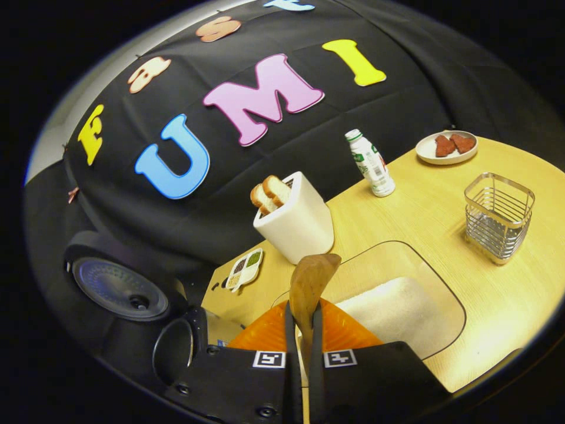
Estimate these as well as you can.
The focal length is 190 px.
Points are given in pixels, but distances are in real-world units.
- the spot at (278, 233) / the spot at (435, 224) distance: 321 millimeters
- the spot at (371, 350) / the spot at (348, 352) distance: 11 millimeters
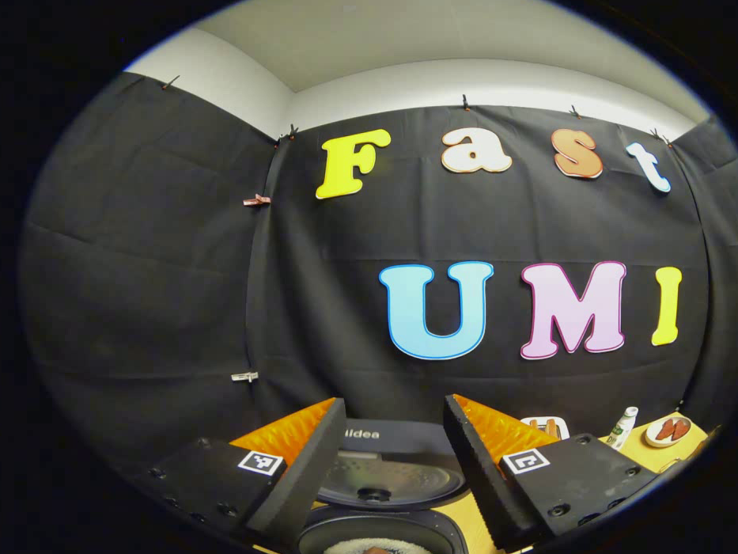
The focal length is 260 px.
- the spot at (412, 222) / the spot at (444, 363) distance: 484 millimeters
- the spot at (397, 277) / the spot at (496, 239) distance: 319 millimeters
